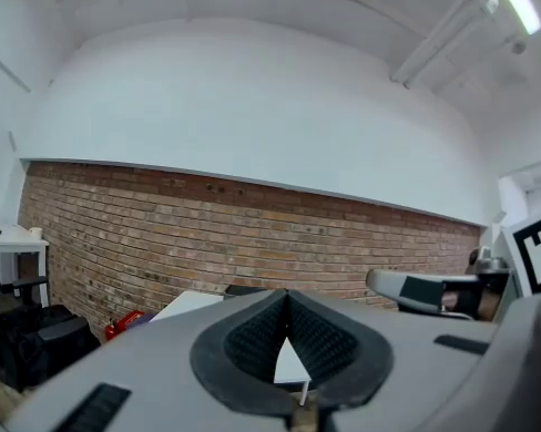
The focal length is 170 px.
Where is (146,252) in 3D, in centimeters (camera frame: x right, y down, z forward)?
(-76.9, 22.8, 92.3)

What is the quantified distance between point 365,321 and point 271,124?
3.516ft

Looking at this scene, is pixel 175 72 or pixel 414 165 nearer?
pixel 175 72

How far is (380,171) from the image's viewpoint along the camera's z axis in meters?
1.004

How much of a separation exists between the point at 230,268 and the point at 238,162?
0.615 metres

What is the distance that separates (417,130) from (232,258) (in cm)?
191.3

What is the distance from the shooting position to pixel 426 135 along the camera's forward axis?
113.2 cm

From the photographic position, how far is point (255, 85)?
966 millimetres

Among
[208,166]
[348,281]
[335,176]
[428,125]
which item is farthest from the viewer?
[428,125]

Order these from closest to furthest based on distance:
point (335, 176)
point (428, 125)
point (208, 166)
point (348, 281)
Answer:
1. point (208, 166)
2. point (335, 176)
3. point (348, 281)
4. point (428, 125)

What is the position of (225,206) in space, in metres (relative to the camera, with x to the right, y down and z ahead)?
(-0.273, -0.056, 1.007)

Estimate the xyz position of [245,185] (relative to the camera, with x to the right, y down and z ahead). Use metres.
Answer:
(-0.157, -0.190, 1.034)

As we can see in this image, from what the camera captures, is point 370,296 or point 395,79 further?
point 395,79

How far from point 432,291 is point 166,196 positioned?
3.900 feet

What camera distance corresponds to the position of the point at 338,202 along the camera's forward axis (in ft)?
3.581

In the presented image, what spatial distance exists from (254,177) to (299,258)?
22.05 inches

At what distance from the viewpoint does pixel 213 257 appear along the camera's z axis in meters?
0.965

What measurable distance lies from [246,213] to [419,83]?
2.557 metres

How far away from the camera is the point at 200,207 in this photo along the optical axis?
991mm

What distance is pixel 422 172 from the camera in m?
1.066

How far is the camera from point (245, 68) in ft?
3.209

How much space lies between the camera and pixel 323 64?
1.066m

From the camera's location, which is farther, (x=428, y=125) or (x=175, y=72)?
(x=428, y=125)
